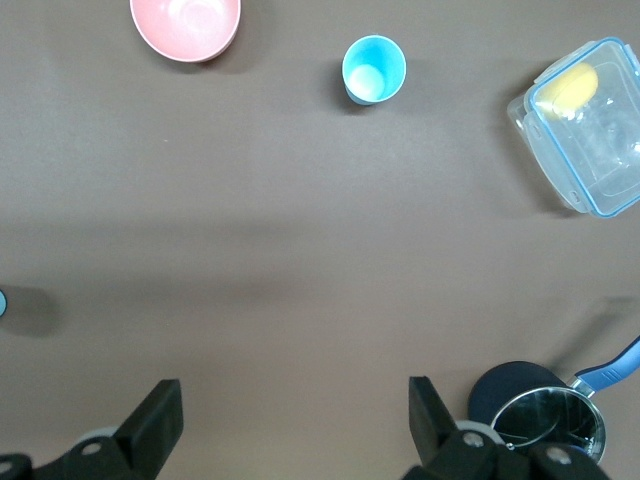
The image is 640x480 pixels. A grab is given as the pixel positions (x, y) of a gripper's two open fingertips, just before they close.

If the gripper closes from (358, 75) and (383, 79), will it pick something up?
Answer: No

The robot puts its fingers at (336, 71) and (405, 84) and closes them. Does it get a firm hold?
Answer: Yes

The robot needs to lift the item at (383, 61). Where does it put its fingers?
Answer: [[340, 55], [403, 89]]

